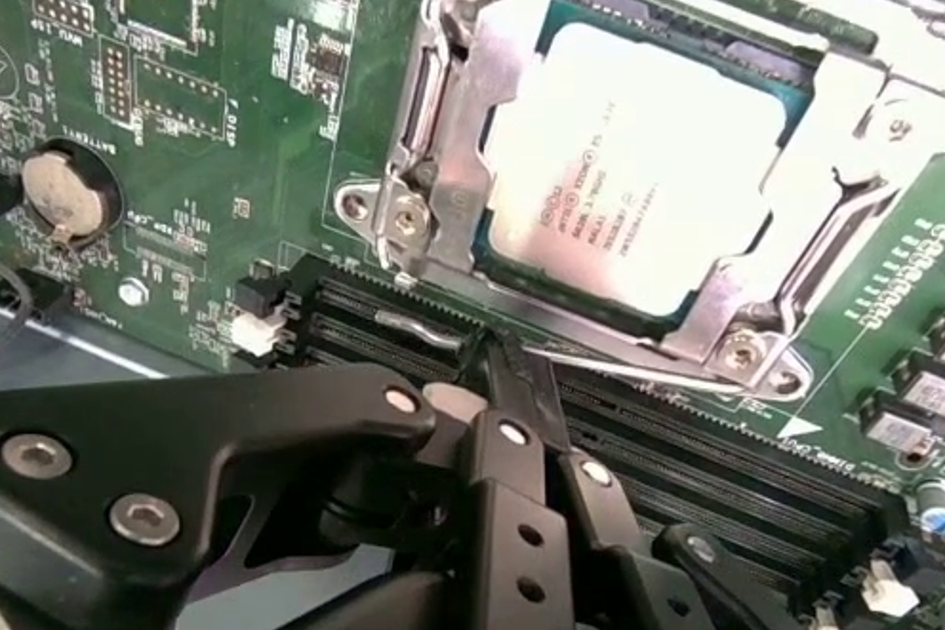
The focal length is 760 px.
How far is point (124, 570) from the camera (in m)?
0.069
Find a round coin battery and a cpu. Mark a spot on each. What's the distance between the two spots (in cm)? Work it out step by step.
Round coin battery: at (58, 191), depth: about 16.9 cm
Cpu: at (654, 168), depth: about 12.7 cm
Difference in the image plane: about 12.3 cm
Depth difference = 16.9 - 12.7 = 4.2 cm
Distance = sqrt(difference in the image plane^2 + depth difference^2) = sqrt(12.3^2 + 4.2^2) = 13.0 cm
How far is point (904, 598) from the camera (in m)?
0.159
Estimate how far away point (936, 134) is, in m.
0.116
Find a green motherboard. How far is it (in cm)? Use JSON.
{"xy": [204, 92], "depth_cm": 15.0}
